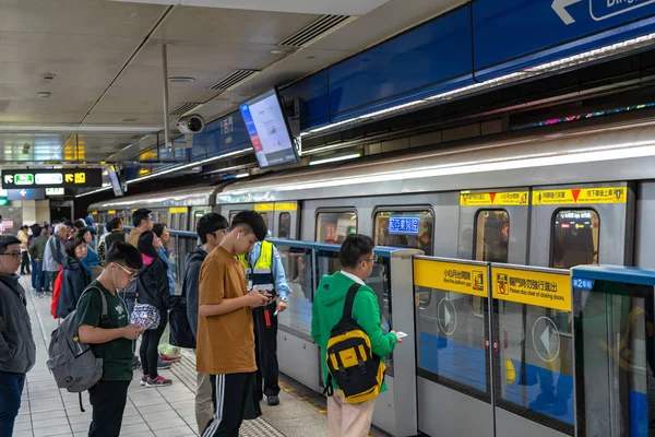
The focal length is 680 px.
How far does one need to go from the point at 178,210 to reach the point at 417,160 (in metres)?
9.53

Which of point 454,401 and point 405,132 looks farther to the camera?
point 405,132

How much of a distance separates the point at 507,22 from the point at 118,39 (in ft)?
11.7

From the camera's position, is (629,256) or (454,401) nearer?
(629,256)

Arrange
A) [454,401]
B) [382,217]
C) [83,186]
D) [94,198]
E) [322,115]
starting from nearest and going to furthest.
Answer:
[454,401], [382,217], [322,115], [83,186], [94,198]

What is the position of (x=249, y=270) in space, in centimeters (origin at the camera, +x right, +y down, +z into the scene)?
(-70, 46, 612)

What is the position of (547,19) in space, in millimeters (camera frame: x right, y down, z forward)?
(1422, -1288, 4422)

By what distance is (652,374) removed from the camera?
2.82m

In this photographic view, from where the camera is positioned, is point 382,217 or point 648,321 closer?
point 648,321

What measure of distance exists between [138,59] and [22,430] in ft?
12.4

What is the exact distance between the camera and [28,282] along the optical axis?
2011cm

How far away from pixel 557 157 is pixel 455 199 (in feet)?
3.59

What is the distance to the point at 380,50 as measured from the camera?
22.0 ft

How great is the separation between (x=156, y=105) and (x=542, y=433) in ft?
26.5

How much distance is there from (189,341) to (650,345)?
12.7 ft

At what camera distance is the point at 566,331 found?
157 inches

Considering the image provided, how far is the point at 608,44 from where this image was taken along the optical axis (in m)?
3.99

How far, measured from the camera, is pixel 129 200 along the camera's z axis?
22.0 meters

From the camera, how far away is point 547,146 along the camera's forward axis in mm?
4688

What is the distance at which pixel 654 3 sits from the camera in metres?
3.60

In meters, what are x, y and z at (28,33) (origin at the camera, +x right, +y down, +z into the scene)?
(-2.61, -1.62, 5.98)

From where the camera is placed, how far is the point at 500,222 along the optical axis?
196 inches

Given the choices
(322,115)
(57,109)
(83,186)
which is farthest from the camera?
(83,186)
